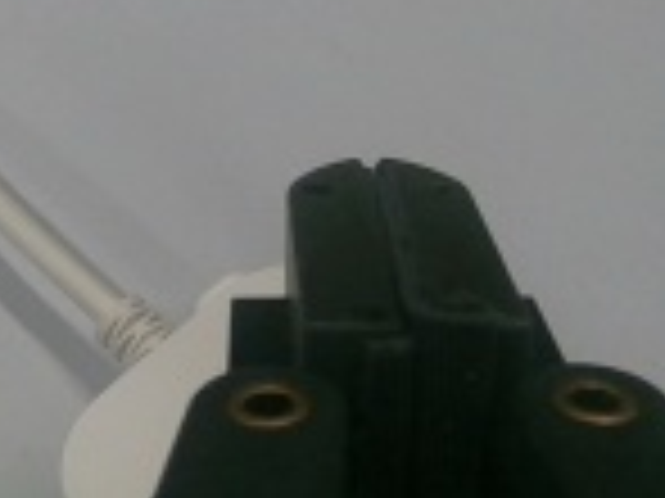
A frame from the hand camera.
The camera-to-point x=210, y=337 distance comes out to 189 mm.
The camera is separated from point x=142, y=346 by 197 mm.
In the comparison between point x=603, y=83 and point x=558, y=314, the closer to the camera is point x=558, y=314.
